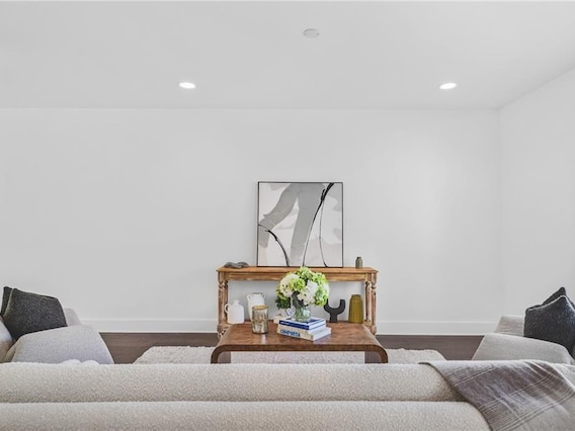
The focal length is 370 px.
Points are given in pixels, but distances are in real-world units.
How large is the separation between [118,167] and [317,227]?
7.96 ft

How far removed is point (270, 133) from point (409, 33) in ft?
6.89

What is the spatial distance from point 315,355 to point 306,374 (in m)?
2.59

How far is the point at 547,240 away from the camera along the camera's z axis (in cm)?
356

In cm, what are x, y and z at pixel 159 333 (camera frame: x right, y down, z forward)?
(-146, 134, 429)

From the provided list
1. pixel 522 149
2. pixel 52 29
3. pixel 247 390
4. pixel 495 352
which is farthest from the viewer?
pixel 522 149

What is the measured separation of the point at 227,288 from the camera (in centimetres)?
414

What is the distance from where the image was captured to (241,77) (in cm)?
344

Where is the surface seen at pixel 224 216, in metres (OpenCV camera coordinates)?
(-0.74, 0.01, 4.39)

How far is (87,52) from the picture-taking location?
2.97 meters

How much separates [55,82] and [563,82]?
4.67m

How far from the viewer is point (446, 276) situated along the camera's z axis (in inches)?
171

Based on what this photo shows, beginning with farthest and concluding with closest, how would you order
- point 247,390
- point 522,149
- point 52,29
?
point 522,149, point 52,29, point 247,390

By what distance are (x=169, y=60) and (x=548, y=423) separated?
3.25 metres

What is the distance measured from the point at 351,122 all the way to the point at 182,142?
2006mm

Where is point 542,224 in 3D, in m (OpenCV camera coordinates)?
(2.48, 0.08, 3.63)

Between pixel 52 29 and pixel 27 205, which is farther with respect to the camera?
pixel 27 205

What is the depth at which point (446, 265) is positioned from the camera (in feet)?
14.2

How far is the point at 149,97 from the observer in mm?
4015

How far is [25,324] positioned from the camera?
6.68ft

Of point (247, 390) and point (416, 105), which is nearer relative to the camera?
point (247, 390)

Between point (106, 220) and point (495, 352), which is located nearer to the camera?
point (495, 352)

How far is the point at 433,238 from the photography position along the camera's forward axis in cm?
434
